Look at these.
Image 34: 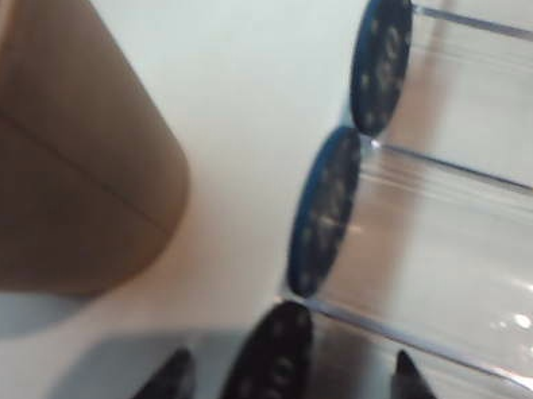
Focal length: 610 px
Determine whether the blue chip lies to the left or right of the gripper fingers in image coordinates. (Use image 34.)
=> Right
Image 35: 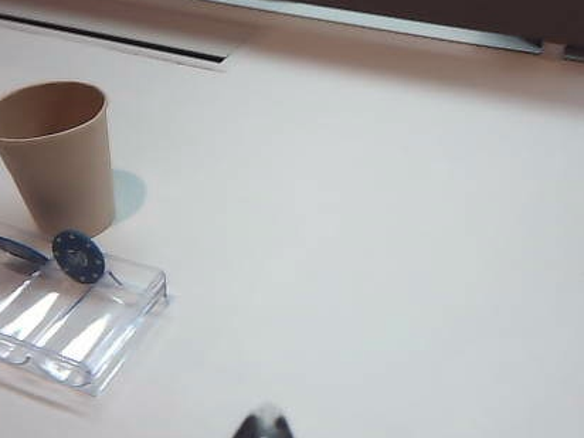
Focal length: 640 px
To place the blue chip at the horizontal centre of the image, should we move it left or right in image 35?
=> Right
